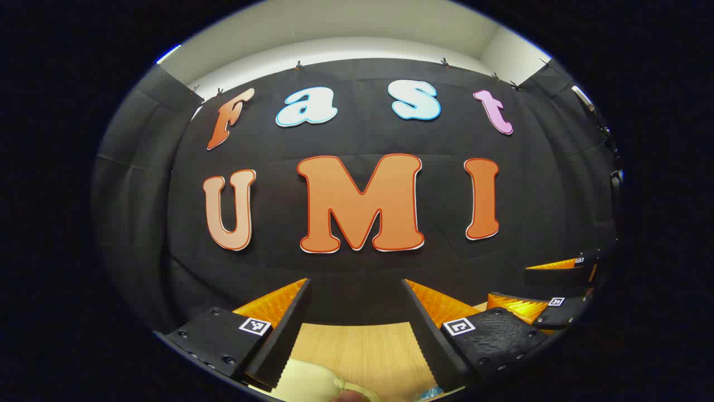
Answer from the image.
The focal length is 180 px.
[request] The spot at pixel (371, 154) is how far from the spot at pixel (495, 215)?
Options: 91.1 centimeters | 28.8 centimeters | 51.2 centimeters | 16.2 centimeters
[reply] 51.2 centimeters
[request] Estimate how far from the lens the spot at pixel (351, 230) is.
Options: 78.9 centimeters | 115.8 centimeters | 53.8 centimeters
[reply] 53.8 centimeters
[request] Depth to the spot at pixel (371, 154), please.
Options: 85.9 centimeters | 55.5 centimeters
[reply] 55.5 centimeters
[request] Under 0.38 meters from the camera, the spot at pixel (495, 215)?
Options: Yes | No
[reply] No
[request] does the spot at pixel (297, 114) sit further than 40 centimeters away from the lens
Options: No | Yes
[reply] Yes
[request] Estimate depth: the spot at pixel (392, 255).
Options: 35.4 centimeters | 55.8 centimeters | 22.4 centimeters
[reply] 55.8 centimeters
